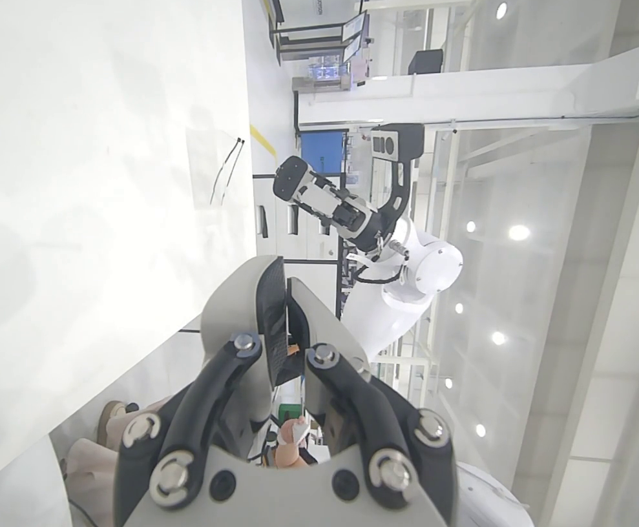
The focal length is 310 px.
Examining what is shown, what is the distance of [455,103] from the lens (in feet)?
11.246

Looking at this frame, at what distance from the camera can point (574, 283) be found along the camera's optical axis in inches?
123.73

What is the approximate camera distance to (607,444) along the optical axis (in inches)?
114.79

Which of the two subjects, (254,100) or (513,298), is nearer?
(254,100)

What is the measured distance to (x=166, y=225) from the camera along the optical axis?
29.4 centimetres

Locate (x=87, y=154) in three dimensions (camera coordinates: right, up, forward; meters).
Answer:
(-0.166, 0.079, 0.193)

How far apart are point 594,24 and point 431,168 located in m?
2.198

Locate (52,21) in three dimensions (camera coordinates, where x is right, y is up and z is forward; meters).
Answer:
(-0.166, 0.152, 0.166)

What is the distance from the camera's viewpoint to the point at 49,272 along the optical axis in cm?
16.1

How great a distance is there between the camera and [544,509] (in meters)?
3.259

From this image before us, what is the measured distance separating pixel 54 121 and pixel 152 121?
4.59 inches

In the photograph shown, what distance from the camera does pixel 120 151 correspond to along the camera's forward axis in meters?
0.227

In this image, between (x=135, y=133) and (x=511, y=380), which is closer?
(x=135, y=133)

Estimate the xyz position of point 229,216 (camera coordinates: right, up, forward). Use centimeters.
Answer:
(-15.3, 8.0, 48.3)

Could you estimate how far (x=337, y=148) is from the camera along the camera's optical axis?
14.991 ft

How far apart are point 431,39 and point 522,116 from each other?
2.276 metres

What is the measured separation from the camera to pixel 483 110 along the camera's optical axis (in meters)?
3.283

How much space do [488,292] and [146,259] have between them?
443.3 centimetres

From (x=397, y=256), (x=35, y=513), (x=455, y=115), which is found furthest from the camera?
(x=455, y=115)

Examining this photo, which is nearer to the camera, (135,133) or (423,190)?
(135,133)

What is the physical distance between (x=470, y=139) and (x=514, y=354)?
9.425ft

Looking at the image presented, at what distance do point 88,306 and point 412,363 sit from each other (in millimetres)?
5289

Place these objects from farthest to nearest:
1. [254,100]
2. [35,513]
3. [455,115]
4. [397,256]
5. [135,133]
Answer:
[455,115] > [254,100] > [35,513] > [397,256] > [135,133]
